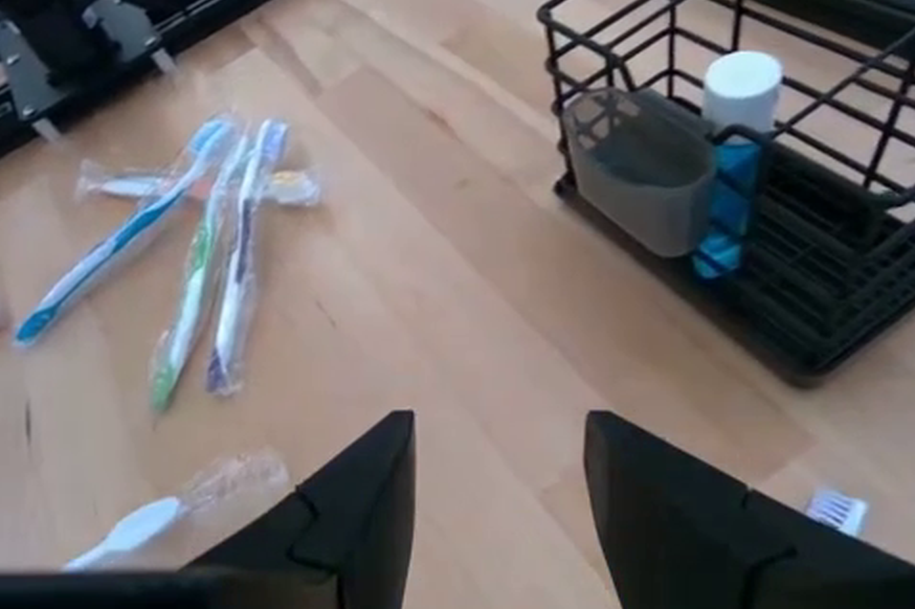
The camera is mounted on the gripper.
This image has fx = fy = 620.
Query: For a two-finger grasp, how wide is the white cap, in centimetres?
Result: 2.1
